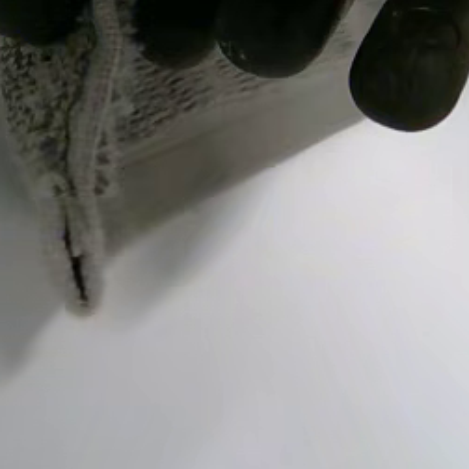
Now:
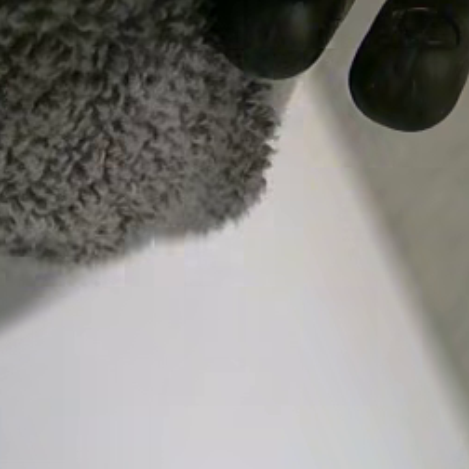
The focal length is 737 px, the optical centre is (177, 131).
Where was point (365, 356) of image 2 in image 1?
out of view
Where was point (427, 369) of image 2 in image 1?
out of view
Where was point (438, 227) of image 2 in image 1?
out of view
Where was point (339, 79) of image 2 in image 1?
out of view
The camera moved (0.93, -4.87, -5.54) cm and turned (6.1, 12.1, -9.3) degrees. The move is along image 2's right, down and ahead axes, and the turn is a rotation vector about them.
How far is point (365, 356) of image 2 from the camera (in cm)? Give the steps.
In image 1: out of view, so can't triangulate
Depth by eye ≈ 51.3 cm
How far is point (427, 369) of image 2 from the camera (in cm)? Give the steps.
In image 1: out of view, so can't triangulate
Depth by eye ≈ 60.4 cm
